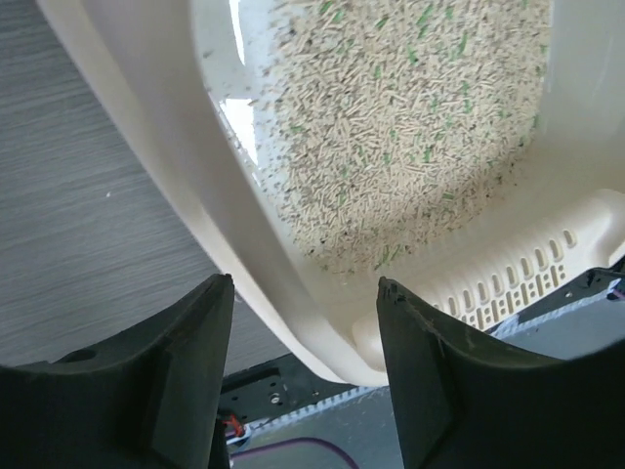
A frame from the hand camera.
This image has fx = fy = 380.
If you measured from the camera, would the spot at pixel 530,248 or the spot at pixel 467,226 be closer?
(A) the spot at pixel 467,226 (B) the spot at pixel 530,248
B
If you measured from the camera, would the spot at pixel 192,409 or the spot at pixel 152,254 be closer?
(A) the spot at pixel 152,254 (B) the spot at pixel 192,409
B
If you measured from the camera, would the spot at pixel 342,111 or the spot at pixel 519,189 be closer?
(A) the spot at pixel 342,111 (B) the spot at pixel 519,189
A
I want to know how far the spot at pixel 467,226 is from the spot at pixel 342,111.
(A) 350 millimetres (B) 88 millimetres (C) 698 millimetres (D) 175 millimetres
D
